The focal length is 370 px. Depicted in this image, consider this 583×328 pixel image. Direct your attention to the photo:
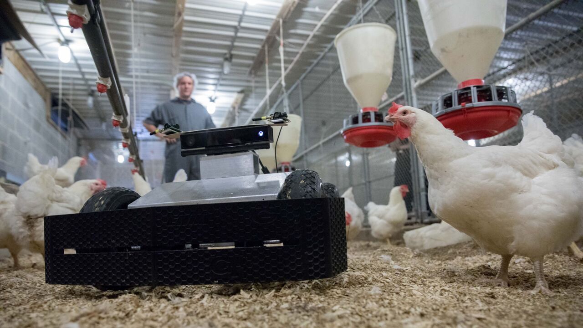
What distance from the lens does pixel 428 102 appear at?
4.02m

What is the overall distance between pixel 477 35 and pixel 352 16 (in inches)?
144

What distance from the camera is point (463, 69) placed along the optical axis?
2.15m

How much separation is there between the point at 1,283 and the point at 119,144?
10536 millimetres

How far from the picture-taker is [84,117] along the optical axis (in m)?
10.2

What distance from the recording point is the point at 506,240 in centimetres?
155

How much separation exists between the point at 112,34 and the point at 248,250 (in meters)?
5.68

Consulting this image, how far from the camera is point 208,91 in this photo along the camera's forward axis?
8203 mm

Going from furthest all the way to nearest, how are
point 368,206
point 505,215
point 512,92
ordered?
point 368,206 → point 512,92 → point 505,215

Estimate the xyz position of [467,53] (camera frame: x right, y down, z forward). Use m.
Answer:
(0.98, -0.61, 2.08)

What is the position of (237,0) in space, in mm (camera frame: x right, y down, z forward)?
(-742, -2246, 5145)

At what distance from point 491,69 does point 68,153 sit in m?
9.98

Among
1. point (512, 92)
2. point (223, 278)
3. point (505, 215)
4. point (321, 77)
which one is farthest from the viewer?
point (321, 77)

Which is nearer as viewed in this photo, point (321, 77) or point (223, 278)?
point (223, 278)

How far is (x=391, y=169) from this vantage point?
4785mm

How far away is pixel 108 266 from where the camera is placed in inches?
52.0

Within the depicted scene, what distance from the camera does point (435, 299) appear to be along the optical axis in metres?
1.24

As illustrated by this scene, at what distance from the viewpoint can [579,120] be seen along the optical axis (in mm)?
2682

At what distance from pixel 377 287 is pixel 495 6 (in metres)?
1.64

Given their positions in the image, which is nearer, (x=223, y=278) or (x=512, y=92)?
(x=223, y=278)

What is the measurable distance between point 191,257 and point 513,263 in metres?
1.90

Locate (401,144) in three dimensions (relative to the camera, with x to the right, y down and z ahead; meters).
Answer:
(1.27, -0.23, 4.29)

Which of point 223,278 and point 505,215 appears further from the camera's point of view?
point 505,215
